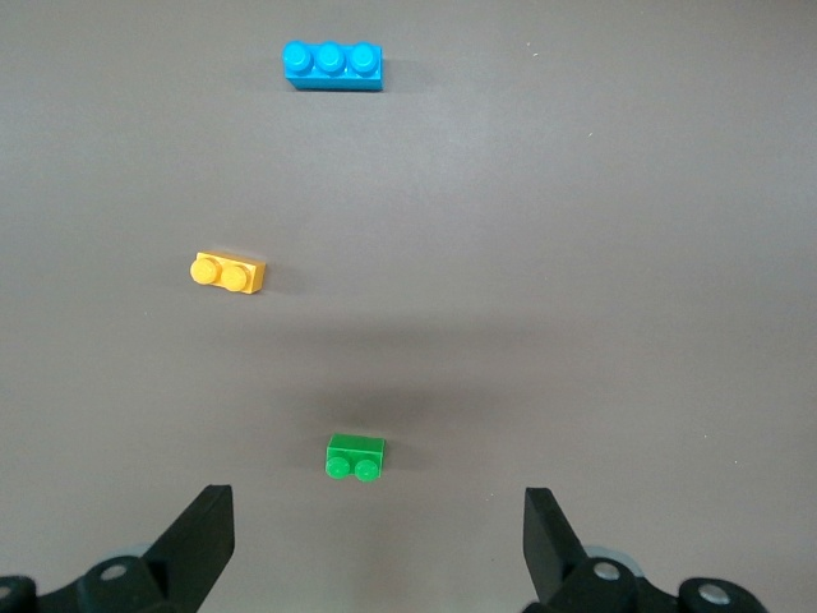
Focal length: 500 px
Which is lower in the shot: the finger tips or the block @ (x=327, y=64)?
the finger tips
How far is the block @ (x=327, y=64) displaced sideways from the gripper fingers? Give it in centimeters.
7.2 left
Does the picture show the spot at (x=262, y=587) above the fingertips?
no
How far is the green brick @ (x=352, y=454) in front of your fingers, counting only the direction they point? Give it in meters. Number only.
0.381
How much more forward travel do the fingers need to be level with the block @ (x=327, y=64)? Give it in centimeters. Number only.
33.0
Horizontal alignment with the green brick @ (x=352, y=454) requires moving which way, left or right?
left
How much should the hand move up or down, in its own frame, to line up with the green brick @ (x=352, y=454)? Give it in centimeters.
13.1 down
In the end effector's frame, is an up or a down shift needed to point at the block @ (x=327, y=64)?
up
